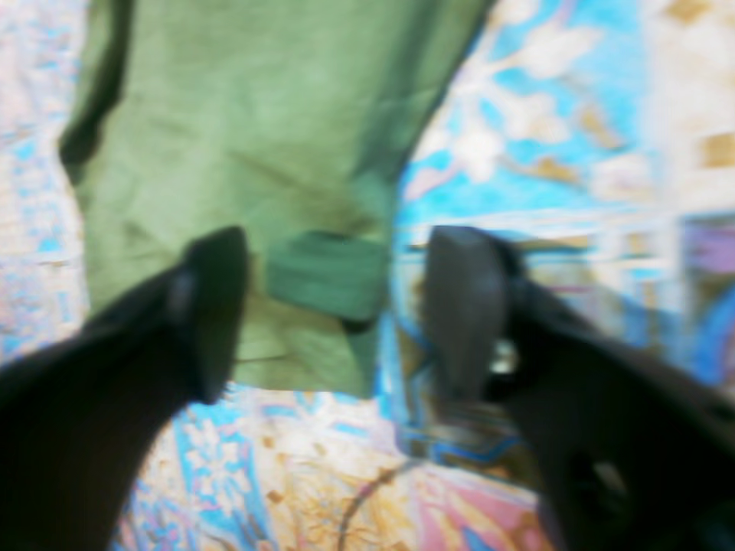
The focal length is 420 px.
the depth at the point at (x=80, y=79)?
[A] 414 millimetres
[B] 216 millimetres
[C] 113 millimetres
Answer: [B] 216 millimetres
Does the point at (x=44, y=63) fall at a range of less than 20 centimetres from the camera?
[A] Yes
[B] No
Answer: [B] No
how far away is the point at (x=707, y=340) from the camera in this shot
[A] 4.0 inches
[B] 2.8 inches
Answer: [A] 4.0 inches
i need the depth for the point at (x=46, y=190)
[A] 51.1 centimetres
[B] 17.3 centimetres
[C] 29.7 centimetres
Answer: [C] 29.7 centimetres
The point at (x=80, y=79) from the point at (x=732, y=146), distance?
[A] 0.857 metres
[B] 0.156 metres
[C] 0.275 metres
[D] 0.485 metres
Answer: [C] 0.275 metres
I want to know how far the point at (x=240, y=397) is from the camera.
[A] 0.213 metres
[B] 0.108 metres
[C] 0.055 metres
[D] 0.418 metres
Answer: [A] 0.213 metres
